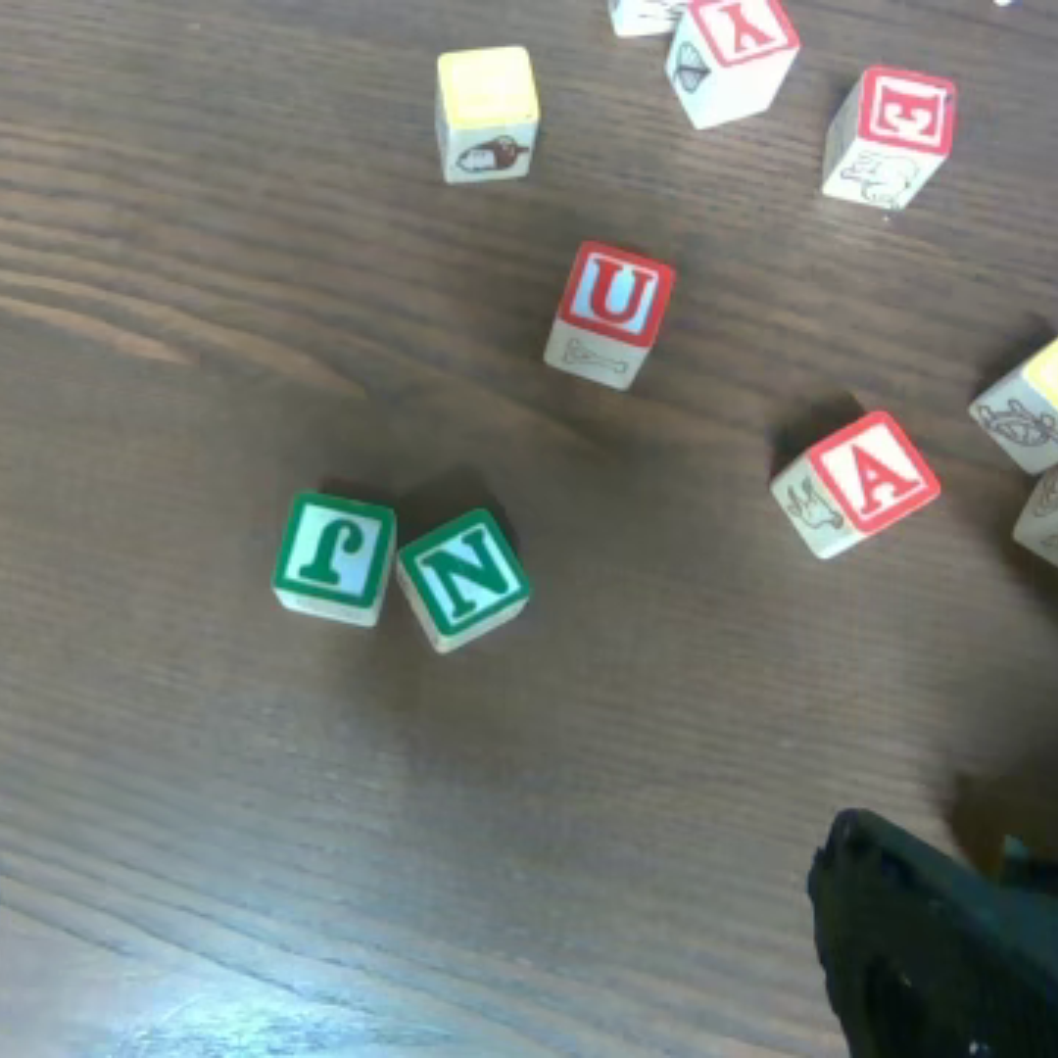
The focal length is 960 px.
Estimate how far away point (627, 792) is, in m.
0.281
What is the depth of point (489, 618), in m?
0.266
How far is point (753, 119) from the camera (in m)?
0.343
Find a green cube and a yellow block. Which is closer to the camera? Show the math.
Green cube: pixel (456, 571), depth ≈ 26.8 cm
Yellow block: pixel (489, 92), depth ≈ 31.0 cm
Compare the depths: 26.8 < 31.0
Closer: green cube
